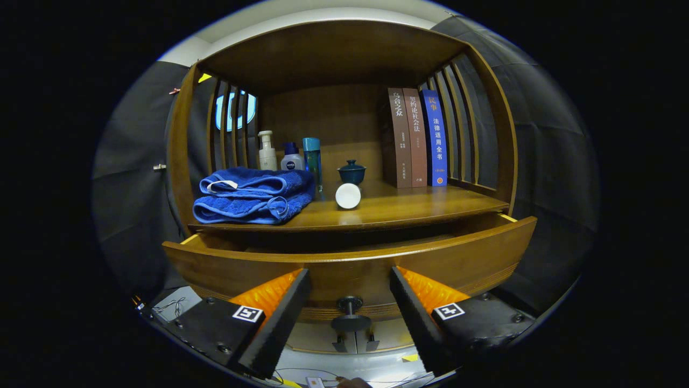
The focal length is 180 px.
The direct distance between the dark lidded cup at (351, 172) and the small blue-capped bottle at (292, 157) works out to 0.15 m.
Behind the folded blue towel at (252, 195), at a greater camera distance, sits the small blue-capped bottle at (292, 157), by 0.19 m.
Ranking the dark lidded cup at (351, 172) and the wooden countertop at (419, 207) by depth, the farther comes out as the dark lidded cup.
The distance from the folded blue towel at (252, 195) to the tall blue bottle at (313, 161) is 0.20 m.
The tall blue bottle at (313, 161) sits 0.38 m from the camera.
